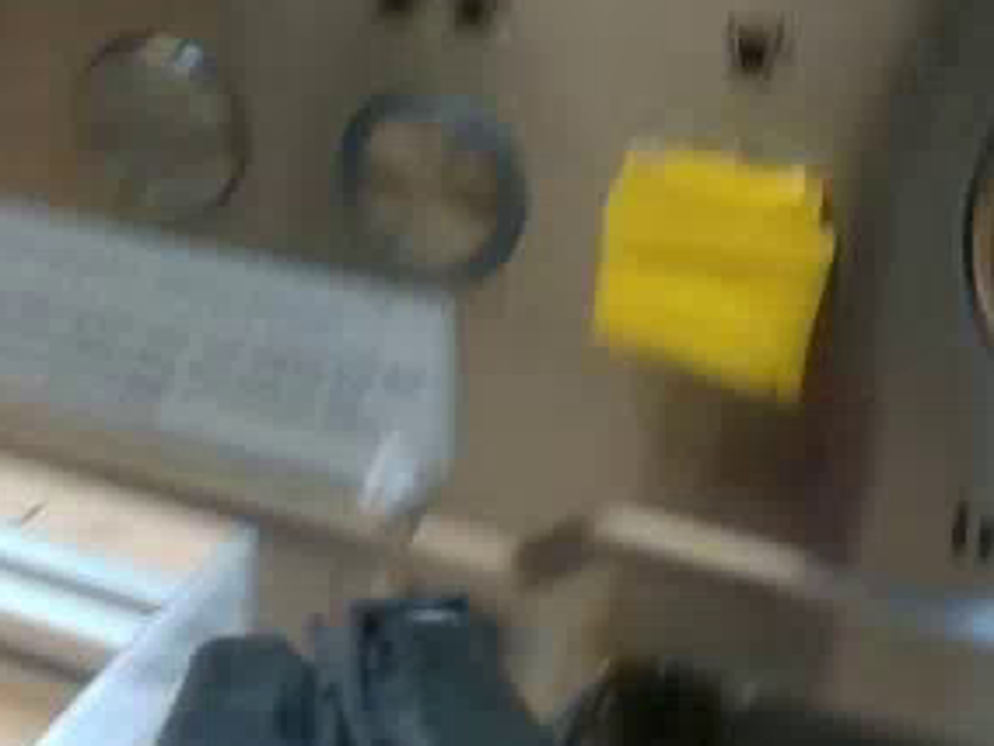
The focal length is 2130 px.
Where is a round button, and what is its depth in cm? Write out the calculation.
Position in the image: (432, 166)
Opposite edges: (344, 187), (523, 187)
Span in pixels = 523 - 344 = 179 px
Real span ≈ 1.9 cm
Distance = focal length × real span / span in pixels = 2130 × 1.9 / 179 = 22.6 cm
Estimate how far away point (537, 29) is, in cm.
19.8
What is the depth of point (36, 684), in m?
0.558
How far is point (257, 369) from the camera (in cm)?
23.0
